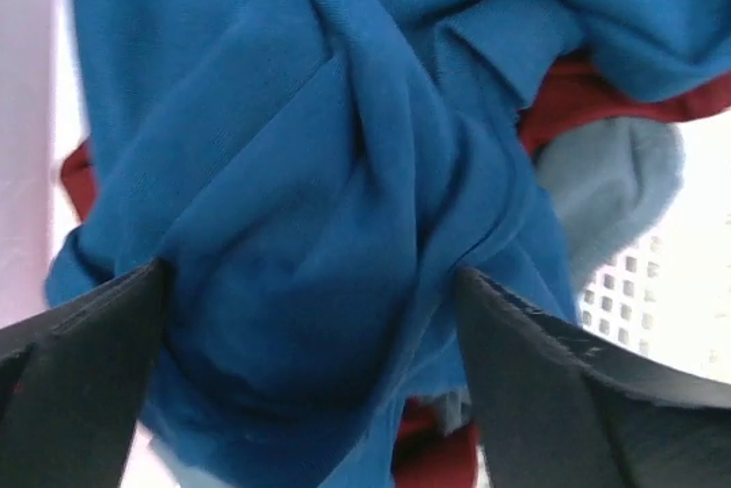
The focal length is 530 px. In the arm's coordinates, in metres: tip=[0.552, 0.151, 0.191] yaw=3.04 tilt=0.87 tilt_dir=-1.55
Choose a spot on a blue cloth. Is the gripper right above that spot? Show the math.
Blue cloth: at (313, 67)
Spot straight below the gripper: (309, 277)
Gap right in the image ≈ 0.003 m
Gap up in the image ≈ 0.055 m
Image right, in the arm's axes = (cos(yaw), sin(yaw)) = (cos(3.04), sin(3.04)) = (-0.995, 0.101)
Image up, in the arm's axes = (-sin(yaw), cos(yaw)) = (-0.101, -0.995)
Move = gap right · image right + gap up · image up = 0.003 · (-0.995, 0.101) + 0.055 · (-0.101, -0.995) = (-0.009, -0.054) m
Goal = tip + move = (0.552, 0.151) + (-0.009, -0.054) = (0.543, 0.097) m
Distance to move = √((-0.009)² + (-0.054)²) = 0.055 m
Lined up (within 0.02 m)? 0.055 ≥ 0.02, so no
